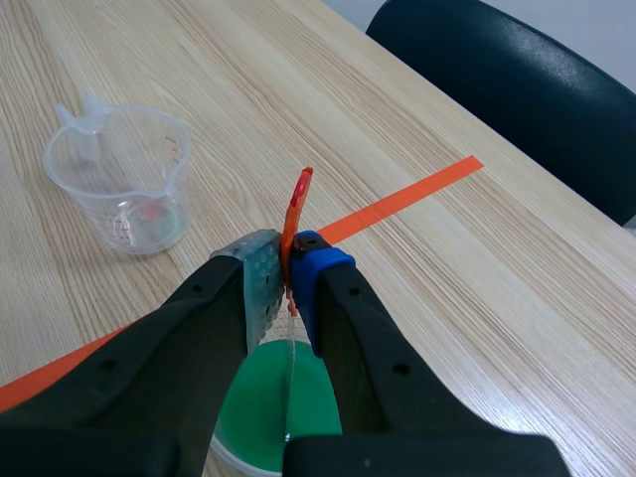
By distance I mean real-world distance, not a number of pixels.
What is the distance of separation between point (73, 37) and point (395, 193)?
0.45m

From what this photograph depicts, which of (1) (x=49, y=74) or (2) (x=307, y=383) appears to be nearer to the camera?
(2) (x=307, y=383)

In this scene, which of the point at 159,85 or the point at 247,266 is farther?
the point at 159,85

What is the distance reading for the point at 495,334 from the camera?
0.30 m

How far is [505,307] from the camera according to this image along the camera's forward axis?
0.32m

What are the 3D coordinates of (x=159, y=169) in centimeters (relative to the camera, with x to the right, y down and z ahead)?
(-15.0, -6.1, 35.2)

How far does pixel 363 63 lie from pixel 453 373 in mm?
414

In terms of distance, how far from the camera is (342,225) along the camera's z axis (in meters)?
0.35

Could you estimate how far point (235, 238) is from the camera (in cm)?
33.2

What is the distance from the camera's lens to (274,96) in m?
0.46

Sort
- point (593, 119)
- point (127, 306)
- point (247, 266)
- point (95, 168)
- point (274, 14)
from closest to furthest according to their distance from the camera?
point (247, 266), point (127, 306), point (95, 168), point (593, 119), point (274, 14)

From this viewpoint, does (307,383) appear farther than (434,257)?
No

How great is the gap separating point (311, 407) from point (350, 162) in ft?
0.82

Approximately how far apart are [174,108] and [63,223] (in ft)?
0.57

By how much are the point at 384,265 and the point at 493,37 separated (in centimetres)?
36.0

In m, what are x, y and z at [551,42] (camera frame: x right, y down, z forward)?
(0.275, -0.236, 0.466)

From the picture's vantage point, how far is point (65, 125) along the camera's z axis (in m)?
0.27

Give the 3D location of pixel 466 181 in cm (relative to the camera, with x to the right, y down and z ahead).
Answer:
(14.9, -5.8, 40.8)

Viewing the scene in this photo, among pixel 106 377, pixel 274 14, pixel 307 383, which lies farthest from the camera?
pixel 274 14

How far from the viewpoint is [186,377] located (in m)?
0.08

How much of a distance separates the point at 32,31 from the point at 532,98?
62.4 centimetres

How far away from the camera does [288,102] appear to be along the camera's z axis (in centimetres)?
45.2

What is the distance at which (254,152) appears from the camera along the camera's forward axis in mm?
397
